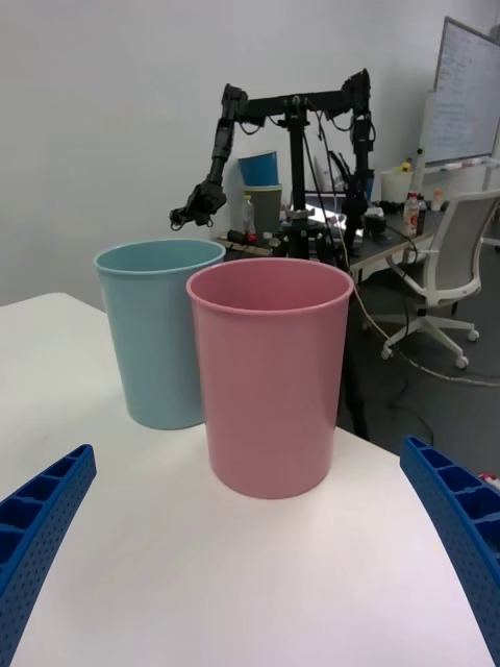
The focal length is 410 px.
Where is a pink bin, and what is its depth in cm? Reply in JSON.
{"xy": [273, 385], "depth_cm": 36.8}
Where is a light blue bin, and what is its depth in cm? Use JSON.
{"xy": [156, 335], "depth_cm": 48.2}
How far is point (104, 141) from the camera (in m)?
1.56
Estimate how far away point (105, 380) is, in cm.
66.4
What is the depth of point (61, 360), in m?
0.73
